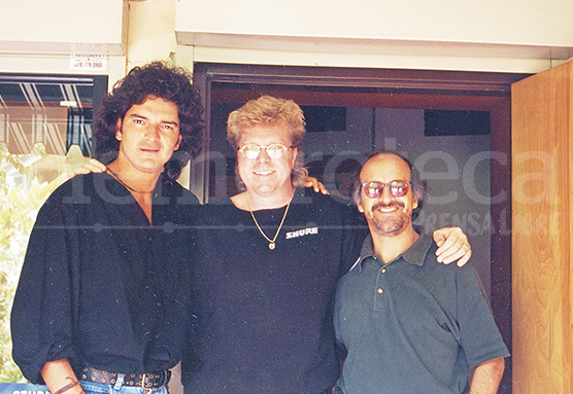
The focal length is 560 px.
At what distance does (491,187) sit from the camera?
2.53m

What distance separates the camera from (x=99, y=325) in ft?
6.68

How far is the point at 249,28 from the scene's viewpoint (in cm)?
224

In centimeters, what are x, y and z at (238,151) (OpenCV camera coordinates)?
(-19, -18, 226)

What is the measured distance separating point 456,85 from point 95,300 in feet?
5.76

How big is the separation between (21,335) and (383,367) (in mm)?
1332

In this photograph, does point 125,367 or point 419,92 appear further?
point 419,92

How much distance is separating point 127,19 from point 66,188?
0.77m

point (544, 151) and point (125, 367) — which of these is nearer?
point (125, 367)

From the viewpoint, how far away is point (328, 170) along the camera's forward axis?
2.32 meters

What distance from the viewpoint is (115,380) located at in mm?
2031

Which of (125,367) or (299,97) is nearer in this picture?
(125,367)

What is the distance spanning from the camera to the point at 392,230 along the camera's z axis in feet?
7.30

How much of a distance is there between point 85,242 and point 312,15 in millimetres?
1266

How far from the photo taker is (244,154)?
2.23 m

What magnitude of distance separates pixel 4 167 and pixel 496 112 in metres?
2.19

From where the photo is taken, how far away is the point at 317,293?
85.8 inches

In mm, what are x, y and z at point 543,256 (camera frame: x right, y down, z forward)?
(1098, 255, 2396)

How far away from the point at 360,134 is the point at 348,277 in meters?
0.61

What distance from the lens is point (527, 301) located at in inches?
96.8

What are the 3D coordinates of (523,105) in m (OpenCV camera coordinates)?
(1.05, -0.41, 2.47)
